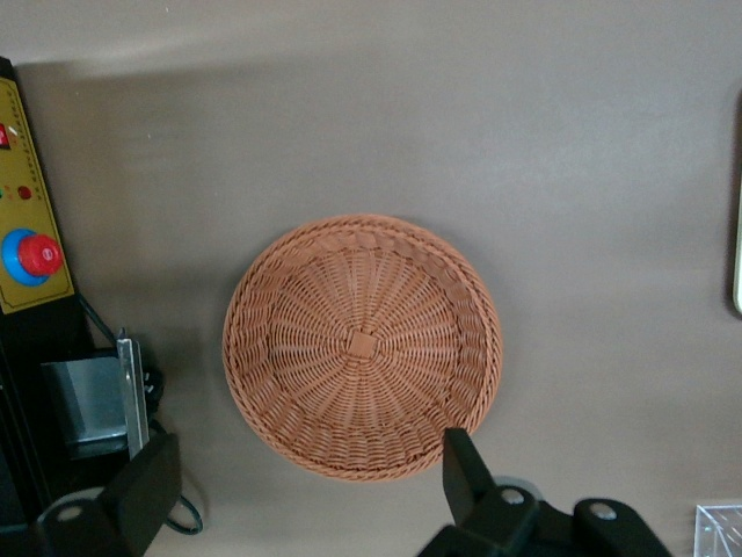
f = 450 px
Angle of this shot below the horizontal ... 80°
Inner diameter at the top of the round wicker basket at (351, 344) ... 27 cm
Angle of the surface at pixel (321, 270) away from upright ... 82°
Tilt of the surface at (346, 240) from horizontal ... 60°
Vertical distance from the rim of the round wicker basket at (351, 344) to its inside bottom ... 5 cm
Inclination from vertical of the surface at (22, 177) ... 1°
